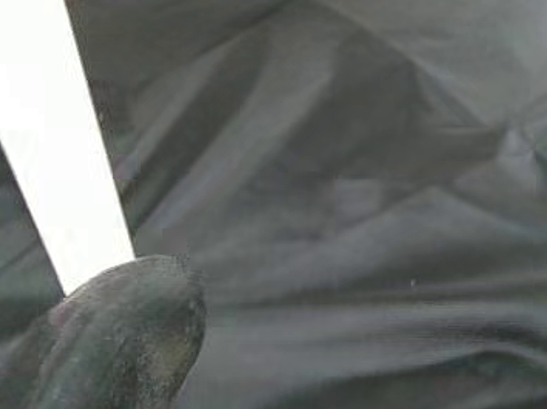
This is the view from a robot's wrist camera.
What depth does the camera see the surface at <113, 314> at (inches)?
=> The camera is 3.0 inches from the surface at <113, 314>.
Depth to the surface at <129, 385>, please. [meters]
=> 0.071 meters from the camera.
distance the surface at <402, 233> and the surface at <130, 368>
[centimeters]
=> About 18.1 centimeters.
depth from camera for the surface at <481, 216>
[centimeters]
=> Around 25.0 centimeters.
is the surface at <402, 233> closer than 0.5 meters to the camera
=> yep
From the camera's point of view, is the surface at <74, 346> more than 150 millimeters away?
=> nope
